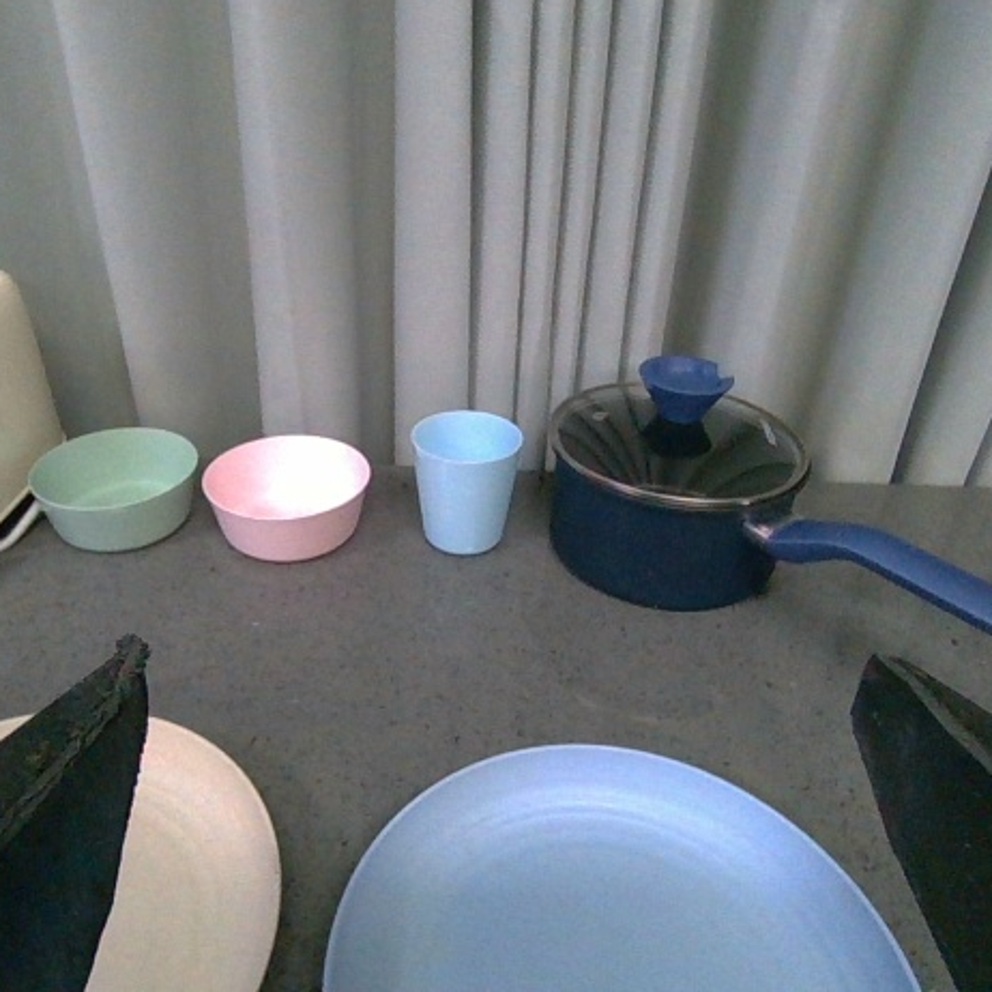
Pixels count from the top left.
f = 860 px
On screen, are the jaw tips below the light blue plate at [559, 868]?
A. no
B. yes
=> A
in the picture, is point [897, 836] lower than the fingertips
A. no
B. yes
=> B
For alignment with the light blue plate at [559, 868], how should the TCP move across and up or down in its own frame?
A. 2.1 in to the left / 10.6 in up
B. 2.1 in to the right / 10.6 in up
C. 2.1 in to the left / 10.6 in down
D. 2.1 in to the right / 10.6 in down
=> D
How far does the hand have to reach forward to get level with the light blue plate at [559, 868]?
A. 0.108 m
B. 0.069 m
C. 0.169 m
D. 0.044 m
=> C
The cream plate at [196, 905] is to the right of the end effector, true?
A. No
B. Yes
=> A
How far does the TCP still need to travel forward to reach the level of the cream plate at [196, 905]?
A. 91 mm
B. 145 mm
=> B
